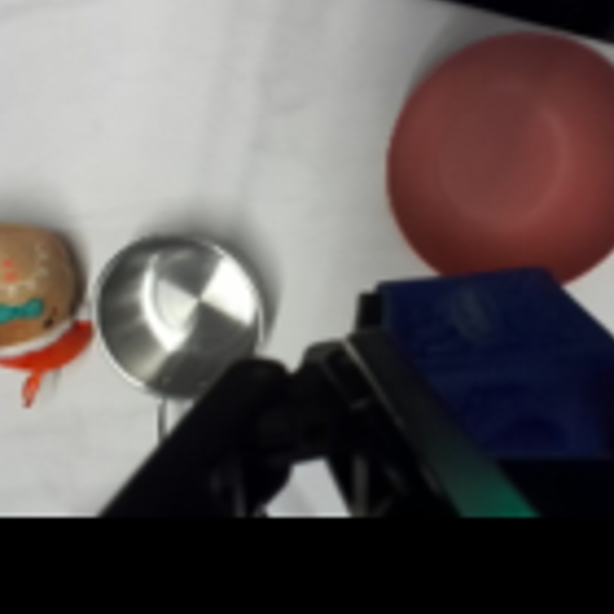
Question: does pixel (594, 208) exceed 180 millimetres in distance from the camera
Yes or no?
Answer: Yes

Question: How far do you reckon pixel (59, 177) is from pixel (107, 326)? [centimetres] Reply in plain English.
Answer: The vector from pixel (59, 177) to pixel (107, 326) has a length of 12.9 centimetres.

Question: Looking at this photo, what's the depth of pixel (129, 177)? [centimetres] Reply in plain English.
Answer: The camera sees pixel (129, 177) at a depth of 43.5 centimetres.

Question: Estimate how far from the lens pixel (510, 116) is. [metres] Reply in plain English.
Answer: Pixel (510, 116) is at a depth of 0.376 metres.

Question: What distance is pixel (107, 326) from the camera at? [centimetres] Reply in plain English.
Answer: Measured from the camera, pixel (107, 326) is 43.8 centimetres away.

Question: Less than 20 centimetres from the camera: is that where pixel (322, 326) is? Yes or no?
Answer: No

